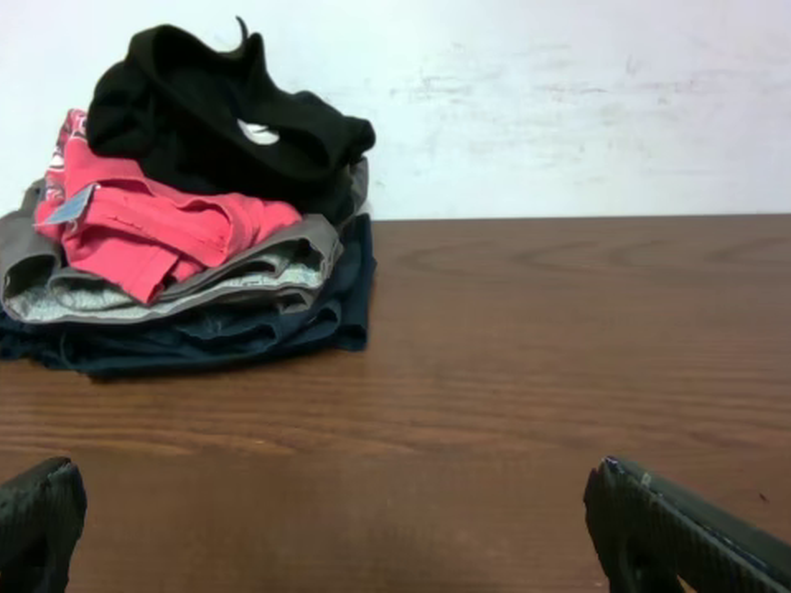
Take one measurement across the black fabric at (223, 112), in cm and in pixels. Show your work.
Real span ≈ 21.0 cm
Edge pixels: (97, 85), (371, 145)
Span in the image = √((371 − 97)² + (145 − 85)²) = 280 px
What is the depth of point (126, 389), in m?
0.378
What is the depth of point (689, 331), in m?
0.417
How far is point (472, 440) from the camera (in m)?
0.328
